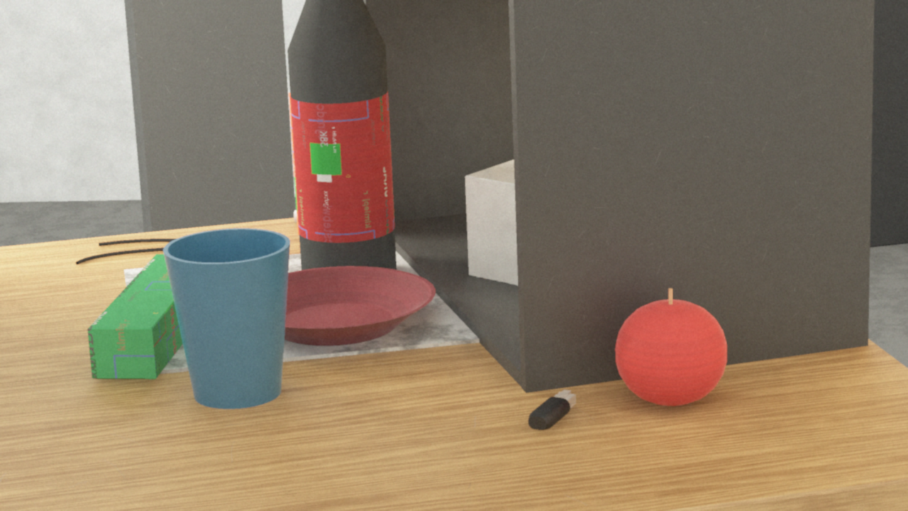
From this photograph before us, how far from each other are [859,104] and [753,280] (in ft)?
0.458

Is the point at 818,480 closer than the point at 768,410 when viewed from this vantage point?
Yes

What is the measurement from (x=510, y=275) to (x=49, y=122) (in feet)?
11.692

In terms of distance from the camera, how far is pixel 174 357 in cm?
150.5

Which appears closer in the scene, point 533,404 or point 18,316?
point 533,404

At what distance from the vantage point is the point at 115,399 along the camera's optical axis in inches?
56.41

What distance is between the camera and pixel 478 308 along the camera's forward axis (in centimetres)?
156.0

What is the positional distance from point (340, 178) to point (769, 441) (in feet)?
1.473

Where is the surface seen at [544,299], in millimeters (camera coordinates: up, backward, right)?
(-29, -1399, 60)

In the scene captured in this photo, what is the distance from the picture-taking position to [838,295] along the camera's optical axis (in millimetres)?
1460

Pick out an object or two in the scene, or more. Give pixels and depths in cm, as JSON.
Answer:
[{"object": "plate", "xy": [350, 304], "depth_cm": 159.5}]

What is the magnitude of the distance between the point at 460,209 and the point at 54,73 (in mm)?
3327

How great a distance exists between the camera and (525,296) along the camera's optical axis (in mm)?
1394

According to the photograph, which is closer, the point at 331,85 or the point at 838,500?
the point at 838,500

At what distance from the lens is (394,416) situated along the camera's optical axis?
138.0 cm

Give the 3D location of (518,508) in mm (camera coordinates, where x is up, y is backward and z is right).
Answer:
(-148, -1229, 38)

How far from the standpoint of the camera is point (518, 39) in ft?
4.414

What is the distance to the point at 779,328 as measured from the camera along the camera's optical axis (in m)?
1.454
